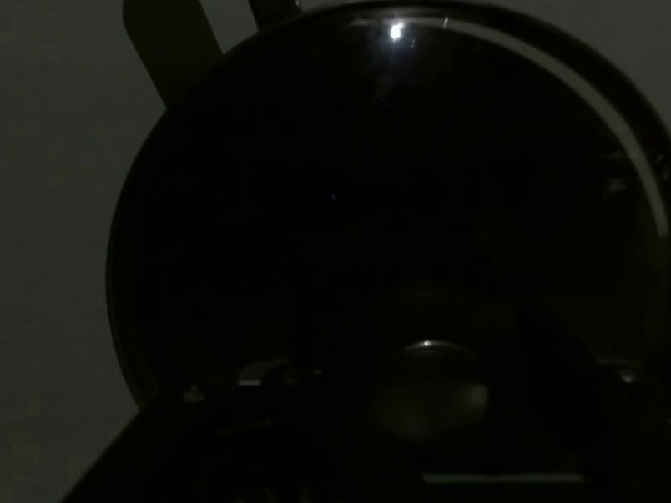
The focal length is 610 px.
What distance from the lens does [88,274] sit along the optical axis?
324mm

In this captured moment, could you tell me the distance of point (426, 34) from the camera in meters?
0.18

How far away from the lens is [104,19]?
0.28 meters

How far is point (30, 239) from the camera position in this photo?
0.32 m

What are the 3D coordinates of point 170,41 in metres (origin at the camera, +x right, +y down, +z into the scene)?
(-0.078, -0.099, 0.287)

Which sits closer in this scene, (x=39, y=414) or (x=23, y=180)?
(x=23, y=180)

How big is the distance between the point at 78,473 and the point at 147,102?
229mm

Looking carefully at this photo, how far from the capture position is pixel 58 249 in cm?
32.0

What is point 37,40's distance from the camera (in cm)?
28.7

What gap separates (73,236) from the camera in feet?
1.04

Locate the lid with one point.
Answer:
(408, 171)

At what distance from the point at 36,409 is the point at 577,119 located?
325 millimetres

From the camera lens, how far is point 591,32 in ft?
0.96

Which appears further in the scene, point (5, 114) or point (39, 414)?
point (39, 414)

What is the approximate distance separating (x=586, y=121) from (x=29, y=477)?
36.4 centimetres

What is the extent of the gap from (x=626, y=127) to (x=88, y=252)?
25.7cm

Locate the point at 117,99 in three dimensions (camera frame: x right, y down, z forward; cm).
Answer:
(-10.6, -7.4, 29.6)

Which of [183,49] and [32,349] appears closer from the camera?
[183,49]
